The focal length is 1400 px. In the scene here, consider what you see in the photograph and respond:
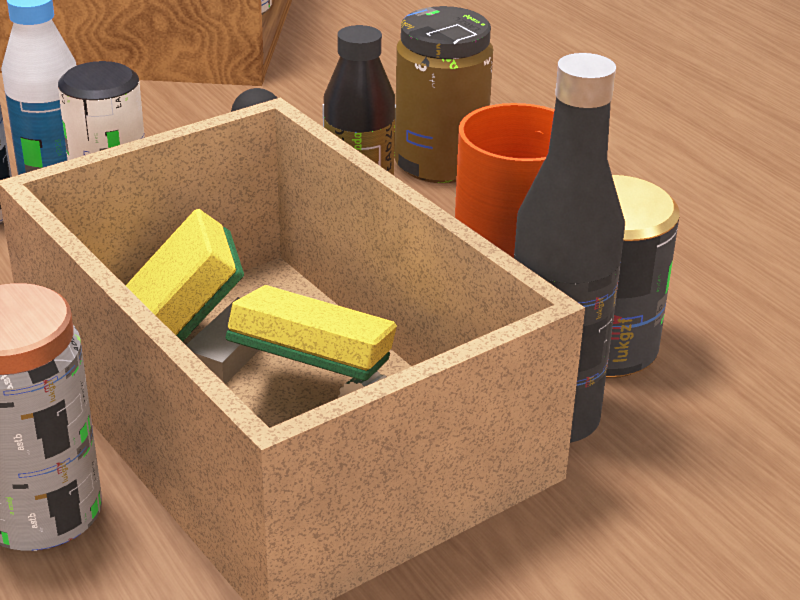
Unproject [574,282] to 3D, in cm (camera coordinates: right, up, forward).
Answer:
(9.6, 1.0, 76.8)

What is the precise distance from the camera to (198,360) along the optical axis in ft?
2.282

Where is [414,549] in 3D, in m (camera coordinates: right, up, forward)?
(0.008, -0.134, 0.750)

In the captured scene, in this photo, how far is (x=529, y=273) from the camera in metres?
0.766

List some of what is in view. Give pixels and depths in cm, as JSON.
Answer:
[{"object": "bottle", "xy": [579, 221], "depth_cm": 75.1}, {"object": "jar", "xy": [439, 87], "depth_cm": 103.5}]

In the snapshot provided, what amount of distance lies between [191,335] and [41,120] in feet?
0.656

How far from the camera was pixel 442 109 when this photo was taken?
3.428 feet

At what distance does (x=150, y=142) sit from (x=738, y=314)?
1.333ft

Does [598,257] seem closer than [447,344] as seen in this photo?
Yes

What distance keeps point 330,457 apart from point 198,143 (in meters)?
0.304

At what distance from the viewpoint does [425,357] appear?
0.870m

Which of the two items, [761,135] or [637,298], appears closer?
[637,298]

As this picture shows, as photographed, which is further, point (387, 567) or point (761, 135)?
point (761, 135)

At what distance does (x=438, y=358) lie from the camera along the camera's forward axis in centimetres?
70.1

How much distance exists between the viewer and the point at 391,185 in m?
0.843

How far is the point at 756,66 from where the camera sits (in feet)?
4.181

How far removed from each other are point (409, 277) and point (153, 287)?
0.158 meters

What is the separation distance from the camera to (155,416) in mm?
744
